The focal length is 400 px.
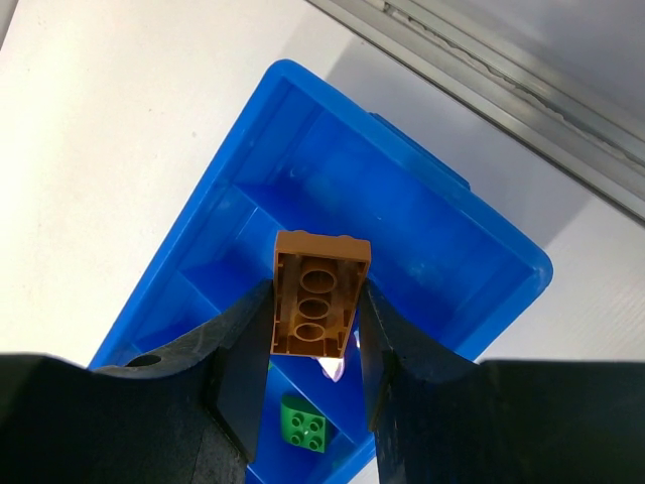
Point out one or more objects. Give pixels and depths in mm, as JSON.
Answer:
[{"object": "green brick", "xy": [303, 425], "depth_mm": 320}, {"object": "brown brick", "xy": [317, 294], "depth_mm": 143}]

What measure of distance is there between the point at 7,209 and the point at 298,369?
1.324 feet

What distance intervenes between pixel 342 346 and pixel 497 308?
96mm

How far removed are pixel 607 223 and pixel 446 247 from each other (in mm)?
104

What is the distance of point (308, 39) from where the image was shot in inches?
12.39

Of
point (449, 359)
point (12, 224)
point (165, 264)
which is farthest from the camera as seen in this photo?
point (12, 224)

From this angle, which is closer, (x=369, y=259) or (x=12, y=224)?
(x=369, y=259)

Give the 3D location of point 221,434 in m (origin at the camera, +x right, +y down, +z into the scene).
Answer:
(-0.022, 0.039, 0.078)

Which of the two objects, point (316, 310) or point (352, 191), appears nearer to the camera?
point (316, 310)

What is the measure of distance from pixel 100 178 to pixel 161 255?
0.605ft

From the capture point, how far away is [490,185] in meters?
0.282

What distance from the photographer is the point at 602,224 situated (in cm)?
26.1

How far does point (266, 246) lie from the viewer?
13.33 inches

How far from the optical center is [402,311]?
1.001 feet

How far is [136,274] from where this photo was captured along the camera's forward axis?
394 millimetres

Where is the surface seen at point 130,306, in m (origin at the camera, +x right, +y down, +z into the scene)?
(-0.148, 0.049, 0.290)

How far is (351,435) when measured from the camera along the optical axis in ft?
0.881

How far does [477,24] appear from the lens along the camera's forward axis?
289mm
